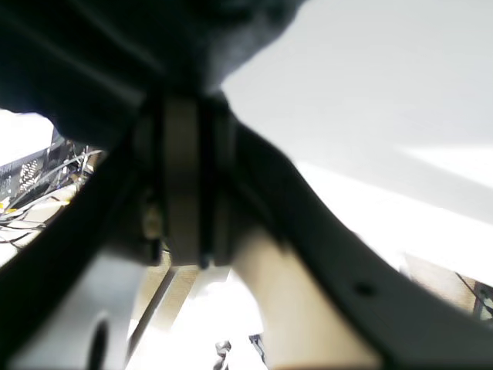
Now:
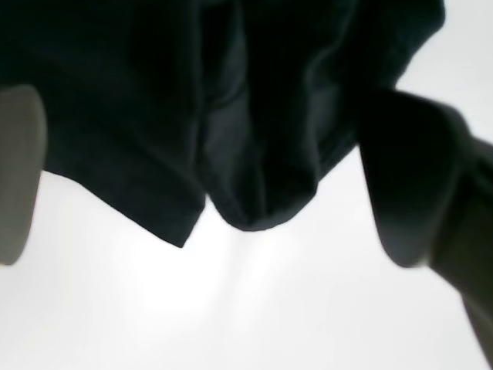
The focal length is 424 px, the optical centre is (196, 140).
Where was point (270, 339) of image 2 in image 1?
[412, 38]
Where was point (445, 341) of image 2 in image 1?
out of view
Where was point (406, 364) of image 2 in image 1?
out of view
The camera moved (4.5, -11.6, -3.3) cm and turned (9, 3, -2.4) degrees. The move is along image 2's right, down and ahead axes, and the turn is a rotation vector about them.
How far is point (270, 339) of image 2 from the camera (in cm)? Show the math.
Same point in image 1: (412, 38)
Lens distortion: small
Corrected for the turn = (412, 38) rotated by (-9, -3, 2.4) degrees = (383, 116)
Disparity in y = 116 - 339 = -223 px
Pixels from centre = 116 - 140 = -24 px
Depth = (focal length × move down - pixels from centre × move ahead) / disparity = (424 × (-11.6) - (-24) × (-3.3)) / (-223) = (-4918.4 - 79.2) / (-223) = -4997.6 / (-223) = 22.4 cm
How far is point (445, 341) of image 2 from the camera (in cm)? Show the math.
Same point in image 1: out of view, so can't triangulate
Estimated depth ≈ 20.6 cm
